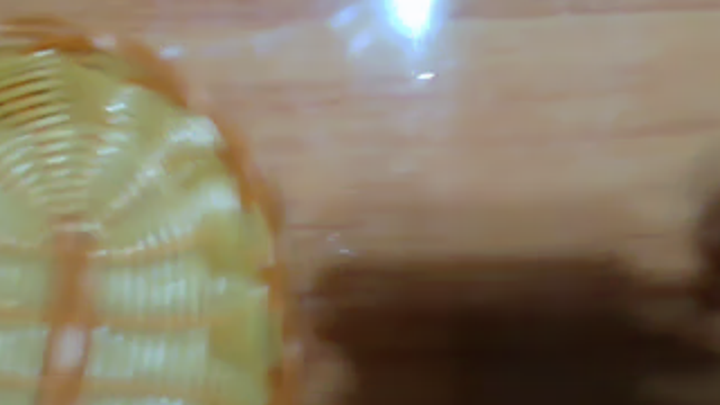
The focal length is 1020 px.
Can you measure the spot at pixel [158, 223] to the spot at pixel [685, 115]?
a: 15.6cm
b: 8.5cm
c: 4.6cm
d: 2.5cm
a

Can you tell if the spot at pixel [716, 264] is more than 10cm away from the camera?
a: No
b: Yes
b

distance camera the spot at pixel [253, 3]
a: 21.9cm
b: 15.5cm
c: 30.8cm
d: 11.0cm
c

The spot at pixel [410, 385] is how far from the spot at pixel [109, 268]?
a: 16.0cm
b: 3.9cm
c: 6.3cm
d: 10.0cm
d

